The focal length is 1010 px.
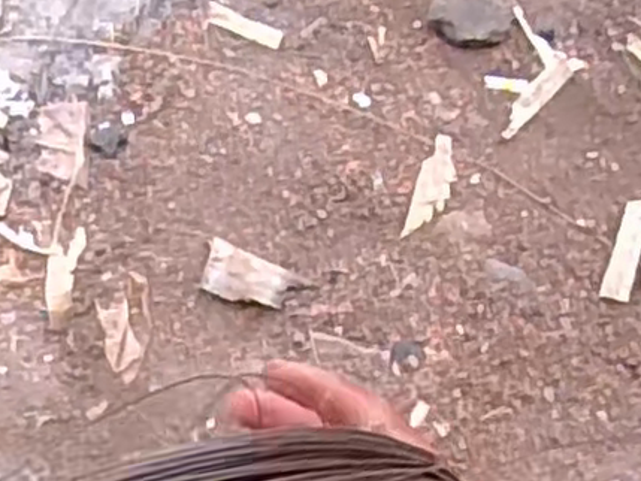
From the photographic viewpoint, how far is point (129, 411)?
667mm

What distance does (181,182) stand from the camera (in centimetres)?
72.4

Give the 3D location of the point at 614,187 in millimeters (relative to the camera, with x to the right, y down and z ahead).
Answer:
(217, -39, 748)

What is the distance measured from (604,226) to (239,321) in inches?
10.63

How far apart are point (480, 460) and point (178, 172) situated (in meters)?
0.289

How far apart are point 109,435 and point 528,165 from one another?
13.96 inches

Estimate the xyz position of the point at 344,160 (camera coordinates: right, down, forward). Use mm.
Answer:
(18, -59, 744)

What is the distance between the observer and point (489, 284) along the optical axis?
0.717 metres

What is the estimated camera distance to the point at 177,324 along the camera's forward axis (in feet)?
2.251

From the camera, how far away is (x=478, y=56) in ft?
2.544

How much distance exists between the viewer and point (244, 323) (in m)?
0.697

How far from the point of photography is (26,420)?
65.7cm

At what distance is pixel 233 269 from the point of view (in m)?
0.695

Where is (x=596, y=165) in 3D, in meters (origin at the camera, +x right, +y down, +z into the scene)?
(0.205, -0.056, 0.753)

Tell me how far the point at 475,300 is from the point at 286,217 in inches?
5.76

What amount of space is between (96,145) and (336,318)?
21.6 cm

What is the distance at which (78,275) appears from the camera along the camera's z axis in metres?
0.688

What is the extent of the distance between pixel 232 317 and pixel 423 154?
0.189 m
